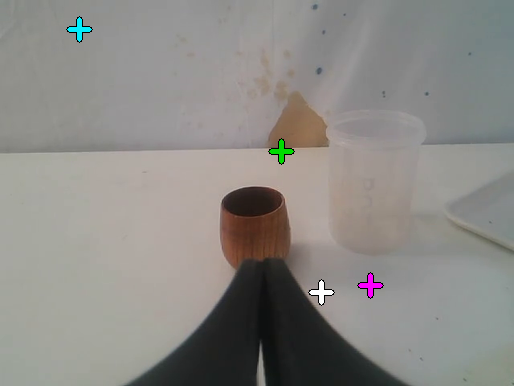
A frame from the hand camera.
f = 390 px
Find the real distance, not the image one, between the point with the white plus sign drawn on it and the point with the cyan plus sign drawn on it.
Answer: I get 0.608 metres.
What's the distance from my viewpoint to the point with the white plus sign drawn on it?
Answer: Roughly 0.392 metres from the viewpoint.
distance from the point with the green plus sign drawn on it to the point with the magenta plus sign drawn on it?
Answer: Looks like 0.369 metres.
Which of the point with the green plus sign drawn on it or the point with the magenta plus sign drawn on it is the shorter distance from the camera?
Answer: It looks like the point with the magenta plus sign drawn on it is nearer.
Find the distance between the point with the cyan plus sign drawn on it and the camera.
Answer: Roughly 0.698 metres.
